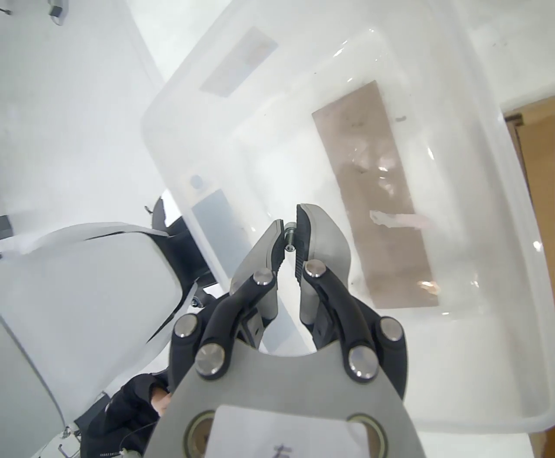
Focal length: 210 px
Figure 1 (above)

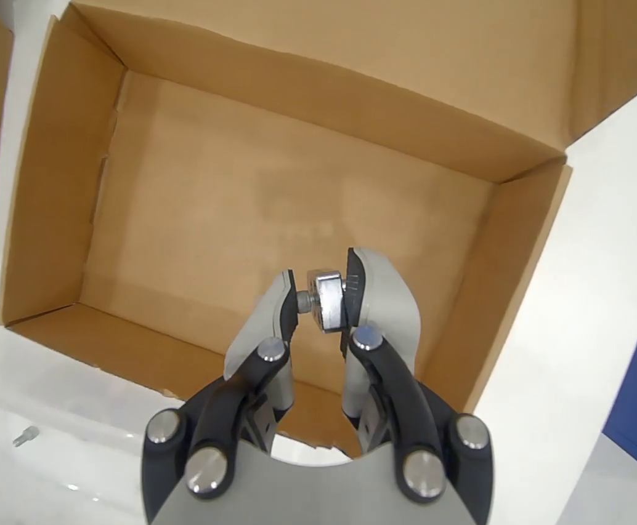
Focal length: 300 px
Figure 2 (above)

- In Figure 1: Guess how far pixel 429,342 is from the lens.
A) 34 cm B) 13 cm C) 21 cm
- C
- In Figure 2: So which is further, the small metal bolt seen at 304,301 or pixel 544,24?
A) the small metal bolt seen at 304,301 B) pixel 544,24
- B
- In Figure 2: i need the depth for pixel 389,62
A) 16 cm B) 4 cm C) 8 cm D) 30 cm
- A
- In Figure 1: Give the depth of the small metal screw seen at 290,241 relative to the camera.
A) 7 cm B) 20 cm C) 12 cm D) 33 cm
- C
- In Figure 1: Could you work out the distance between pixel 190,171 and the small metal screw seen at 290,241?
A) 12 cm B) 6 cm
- A
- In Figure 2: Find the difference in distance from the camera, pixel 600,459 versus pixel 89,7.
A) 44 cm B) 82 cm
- B
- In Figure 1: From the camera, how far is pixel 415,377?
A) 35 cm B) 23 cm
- B
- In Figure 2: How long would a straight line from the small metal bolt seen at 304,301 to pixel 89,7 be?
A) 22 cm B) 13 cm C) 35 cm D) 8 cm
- A
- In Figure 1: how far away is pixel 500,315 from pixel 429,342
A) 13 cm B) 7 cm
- B
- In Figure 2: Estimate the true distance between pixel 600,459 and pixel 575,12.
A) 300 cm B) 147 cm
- B
